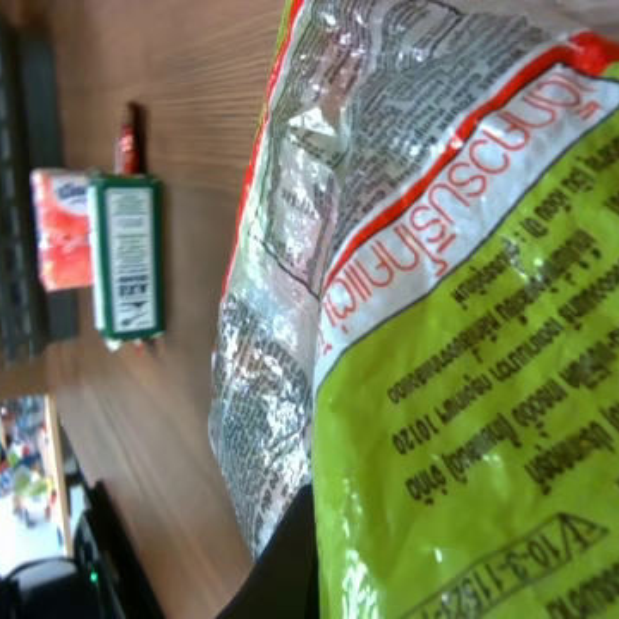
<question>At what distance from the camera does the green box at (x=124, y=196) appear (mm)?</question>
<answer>About 297 mm</answer>
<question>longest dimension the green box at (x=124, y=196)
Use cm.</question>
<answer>About 9.2 cm</answer>
